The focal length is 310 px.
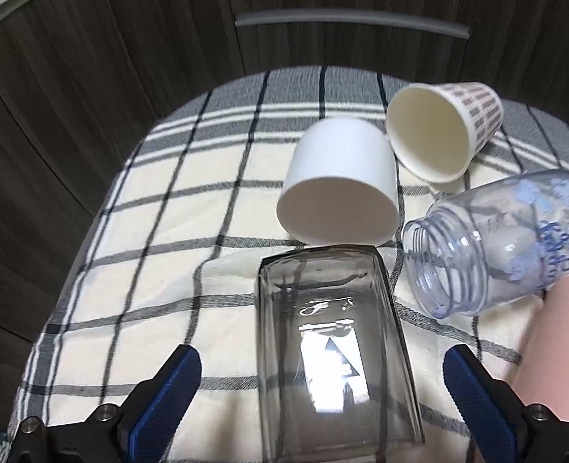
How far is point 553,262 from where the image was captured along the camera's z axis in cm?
11.3

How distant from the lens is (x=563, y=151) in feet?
0.723

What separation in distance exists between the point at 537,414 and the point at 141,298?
22.1 centimetres

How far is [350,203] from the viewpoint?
0.514 ft

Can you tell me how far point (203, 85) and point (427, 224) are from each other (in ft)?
3.081

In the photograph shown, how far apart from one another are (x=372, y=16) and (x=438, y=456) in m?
0.811

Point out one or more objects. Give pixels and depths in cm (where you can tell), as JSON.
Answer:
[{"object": "white cup", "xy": [340, 179], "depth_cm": 14.6}, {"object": "clear printed jar", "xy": [504, 246]}, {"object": "clear grey square glass", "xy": [333, 358]}, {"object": "checked cloth", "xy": [172, 271], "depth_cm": 20.4}]

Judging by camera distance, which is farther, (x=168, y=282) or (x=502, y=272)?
(x=168, y=282)

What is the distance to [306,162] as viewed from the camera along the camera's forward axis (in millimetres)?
161

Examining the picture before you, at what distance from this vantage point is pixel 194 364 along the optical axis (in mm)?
99

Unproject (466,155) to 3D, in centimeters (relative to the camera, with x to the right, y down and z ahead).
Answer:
(11.7, -5.2, 17.4)

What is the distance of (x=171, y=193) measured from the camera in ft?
0.813

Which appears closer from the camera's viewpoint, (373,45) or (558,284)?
(558,284)

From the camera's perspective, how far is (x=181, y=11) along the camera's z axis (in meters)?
0.672

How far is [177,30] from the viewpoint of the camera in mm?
725

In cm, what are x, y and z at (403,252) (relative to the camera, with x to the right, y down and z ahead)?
(7.3, 1.2, 18.1)

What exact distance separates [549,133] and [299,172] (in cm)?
30.0

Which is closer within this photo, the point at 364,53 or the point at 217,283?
the point at 217,283
